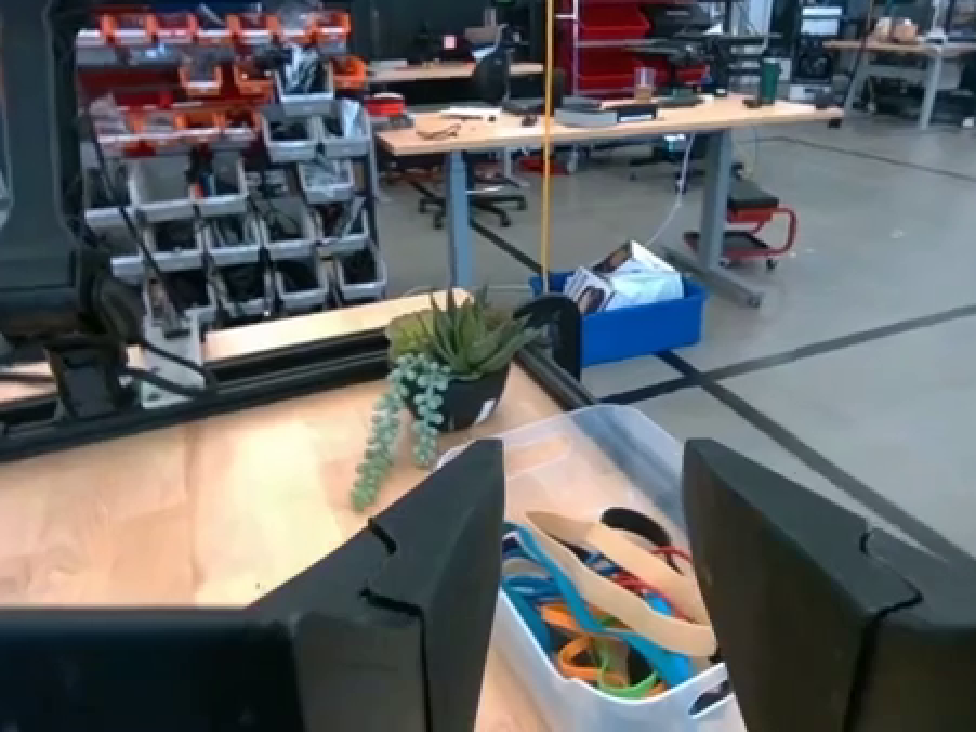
- what sideways move puts the gripper in line with the small potted plant? (Unit: cm) Roughly is fine. Reply in plain English.
- 6 cm to the left to line up with the small potted plant.
- Approach-axis distance from fingertips to the small potted plant, please. (Unit: cm) Roughly is fine. Tell me briefly.
- Roughly 41 cm ahead of the tips.
